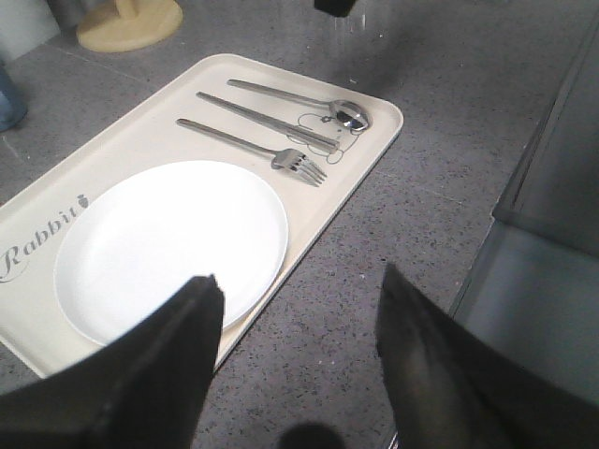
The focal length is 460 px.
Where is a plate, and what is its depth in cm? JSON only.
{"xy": [178, 222], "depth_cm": 39.9}
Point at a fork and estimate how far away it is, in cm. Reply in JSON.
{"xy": [290, 159], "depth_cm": 44.0}
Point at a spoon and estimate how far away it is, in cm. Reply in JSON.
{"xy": [348, 114], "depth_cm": 47.3}
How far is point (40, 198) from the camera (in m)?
0.436
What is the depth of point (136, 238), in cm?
39.0
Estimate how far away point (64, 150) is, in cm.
48.8
